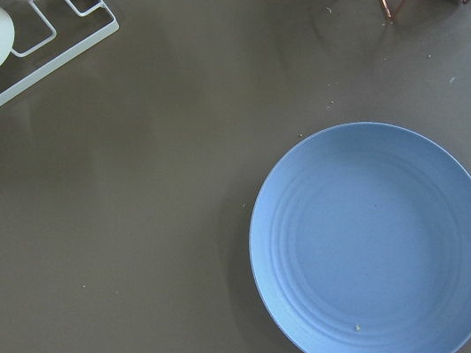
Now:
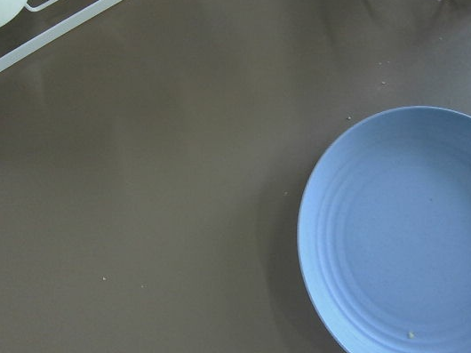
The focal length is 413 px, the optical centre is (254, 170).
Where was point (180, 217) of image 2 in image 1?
[151, 229]
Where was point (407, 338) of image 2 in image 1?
[354, 330]
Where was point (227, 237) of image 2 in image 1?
[193, 246]
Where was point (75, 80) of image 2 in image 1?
[59, 113]
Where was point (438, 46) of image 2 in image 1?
[382, 66]
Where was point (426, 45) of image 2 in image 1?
[370, 66]
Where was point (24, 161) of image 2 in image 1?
[16, 185]
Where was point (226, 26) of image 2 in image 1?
[189, 59]
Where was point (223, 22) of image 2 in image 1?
[187, 56]
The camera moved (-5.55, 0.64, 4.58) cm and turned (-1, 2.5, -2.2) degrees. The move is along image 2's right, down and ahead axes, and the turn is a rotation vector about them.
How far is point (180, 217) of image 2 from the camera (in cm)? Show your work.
Match in image 1: (151, 229)
Lens distortion: small
Without the rotation = (151, 229) rotated by (1, -2.5, 2.2) degrees = (130, 218)
Disparity in x = 130 - 180 = -50 px
Pixels from centre = 130 - 254 = -124 px
Depth = (focal length × move right - pixels from centre × move ahead) / disparity = (413 × (-5.55) - (-124) × 4.58) / (-50) = (-2292.15 - (-567.92)) / (-50) = -1724.23 / (-50) = 34.5 cm
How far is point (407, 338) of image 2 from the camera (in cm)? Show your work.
Match in image 1: (354, 330)
Lens distortion: small
Without the rotation = (354, 330) rotated by (1, -2.5, 2.2) degrees = (329, 324)
Disparity in x = 329 - 407 = -78 px
Pixels from centre = 329 - 254 = 75 px
Depth = (focal length × move right - pixels from centre × move ahead) / disparity = (413 × (-5.55) - 75 × 4.58) / (-78) = (-2292.15 - 343.5) / (-78) = -2635.65 / (-78) = 33.8 cm
